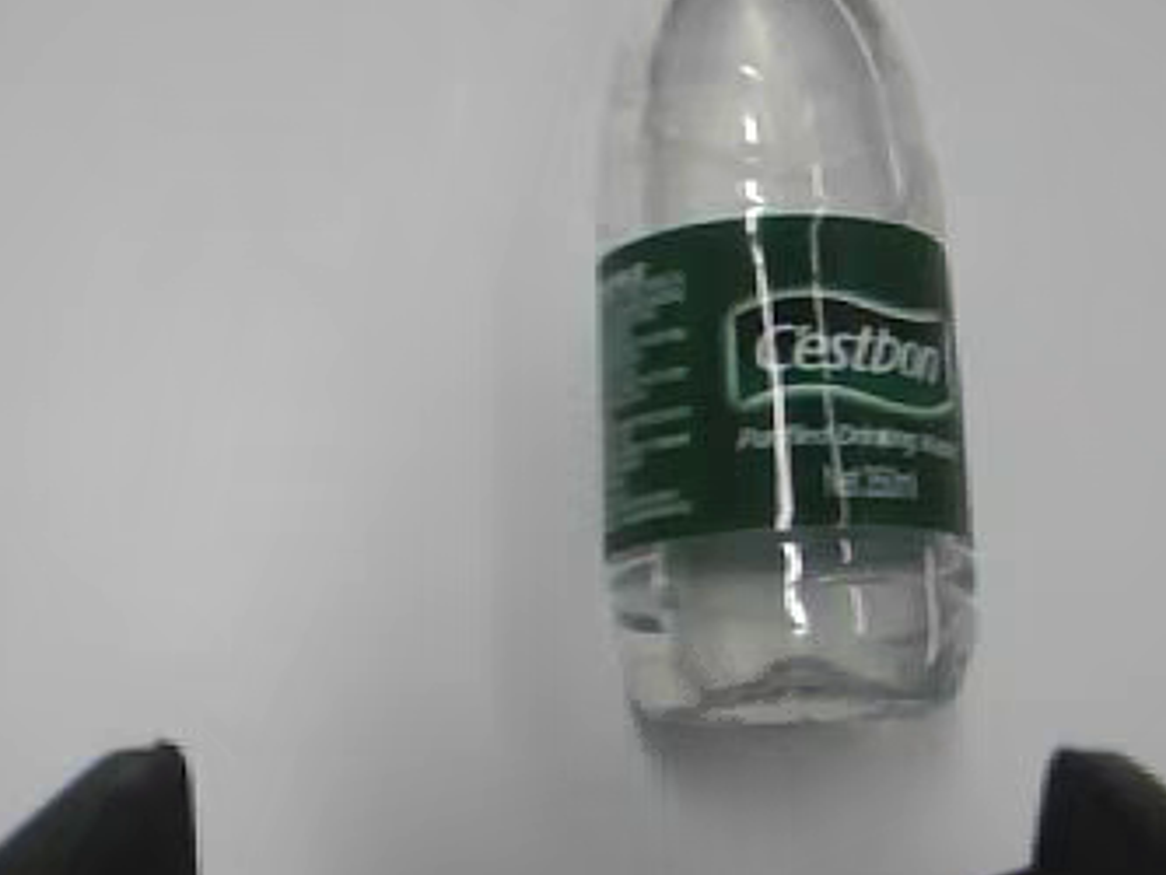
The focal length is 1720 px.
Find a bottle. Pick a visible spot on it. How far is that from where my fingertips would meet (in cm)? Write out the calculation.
Where the fingertips would meet: at (599, 867), depth ~ 12.0 cm
Bottle: at (789, 512), depth ~ 26.5 cm
Ahead = object depth - fingertip depth = 26.5 - 12.0 = 14.5 cm
Right of the fingertips ~ 3.2 cm
Down from the fingertips ~ -1.7 cm
Distance = sqrt(ahead**2 + right**2 + down**2) = sqrt(14.5**2 + 3.2**2 + (-1.7)**2) = 14.9 cm
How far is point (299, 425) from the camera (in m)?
0.318
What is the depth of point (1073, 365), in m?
0.331
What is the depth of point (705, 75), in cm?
29.6
